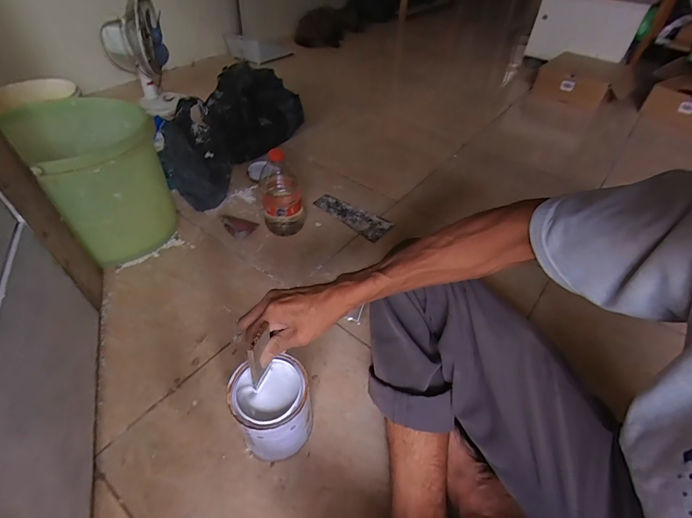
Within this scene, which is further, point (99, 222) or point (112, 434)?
point (99, 222)

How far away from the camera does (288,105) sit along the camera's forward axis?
3.753 feet

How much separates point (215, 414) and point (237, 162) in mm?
693

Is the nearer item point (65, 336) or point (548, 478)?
point (548, 478)

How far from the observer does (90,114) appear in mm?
779

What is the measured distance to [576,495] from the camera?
36.3 cm

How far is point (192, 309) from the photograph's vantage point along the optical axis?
709mm

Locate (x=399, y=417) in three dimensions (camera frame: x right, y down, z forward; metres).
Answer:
(0.068, 0.205, 0.465)

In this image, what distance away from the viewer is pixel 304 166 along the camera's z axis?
1.045 metres

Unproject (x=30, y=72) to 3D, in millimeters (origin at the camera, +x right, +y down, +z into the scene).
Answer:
(-1406, -833, 1609)

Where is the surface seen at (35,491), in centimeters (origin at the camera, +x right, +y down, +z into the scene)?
(-32.4, 24.4, 37.7)

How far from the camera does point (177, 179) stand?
868 mm

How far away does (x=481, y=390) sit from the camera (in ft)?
1.472

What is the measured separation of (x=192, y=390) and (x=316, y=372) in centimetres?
20.4

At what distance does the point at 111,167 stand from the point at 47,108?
0.966 feet

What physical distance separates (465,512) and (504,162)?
36.38 inches

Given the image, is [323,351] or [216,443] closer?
[216,443]

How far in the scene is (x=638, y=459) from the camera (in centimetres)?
31.2

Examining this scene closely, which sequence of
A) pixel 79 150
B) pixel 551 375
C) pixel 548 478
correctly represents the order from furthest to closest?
pixel 79 150
pixel 551 375
pixel 548 478

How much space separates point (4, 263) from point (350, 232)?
1.987 feet

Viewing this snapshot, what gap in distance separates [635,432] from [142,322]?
732mm

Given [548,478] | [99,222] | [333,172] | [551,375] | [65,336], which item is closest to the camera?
[548,478]

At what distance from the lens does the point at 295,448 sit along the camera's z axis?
1.701ft
